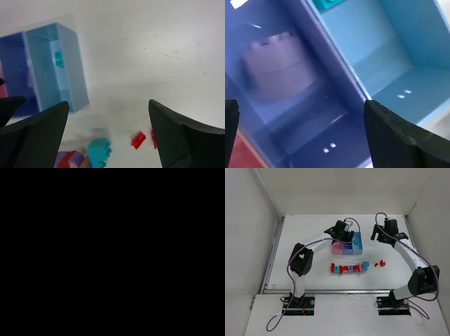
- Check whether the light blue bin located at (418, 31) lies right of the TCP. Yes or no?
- Yes
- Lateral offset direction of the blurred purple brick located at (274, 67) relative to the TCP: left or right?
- I'm going with left.
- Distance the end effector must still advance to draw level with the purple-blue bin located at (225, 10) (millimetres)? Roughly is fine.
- 91 mm or so.
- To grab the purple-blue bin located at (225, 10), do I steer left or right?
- Left!
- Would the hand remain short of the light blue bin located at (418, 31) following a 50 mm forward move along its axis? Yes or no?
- Yes
